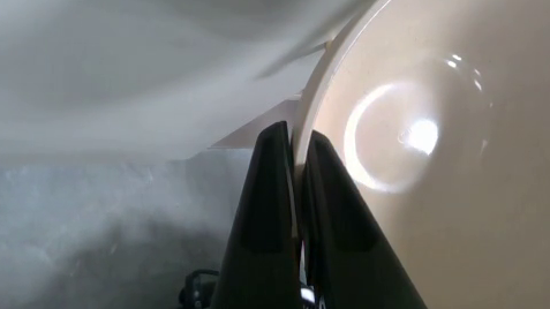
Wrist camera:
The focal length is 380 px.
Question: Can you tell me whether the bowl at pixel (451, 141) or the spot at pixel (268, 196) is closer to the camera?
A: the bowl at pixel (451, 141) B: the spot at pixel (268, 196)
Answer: B: the spot at pixel (268, 196)

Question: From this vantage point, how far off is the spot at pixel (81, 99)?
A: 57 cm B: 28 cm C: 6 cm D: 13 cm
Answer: B: 28 cm

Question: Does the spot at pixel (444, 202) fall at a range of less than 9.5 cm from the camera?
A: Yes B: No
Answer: B: No

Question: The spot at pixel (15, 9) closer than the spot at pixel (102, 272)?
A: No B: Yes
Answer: B: Yes

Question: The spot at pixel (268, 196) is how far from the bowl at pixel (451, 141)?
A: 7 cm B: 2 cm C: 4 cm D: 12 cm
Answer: D: 12 cm

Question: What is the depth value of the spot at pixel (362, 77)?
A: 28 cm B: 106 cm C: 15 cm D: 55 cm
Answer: C: 15 cm

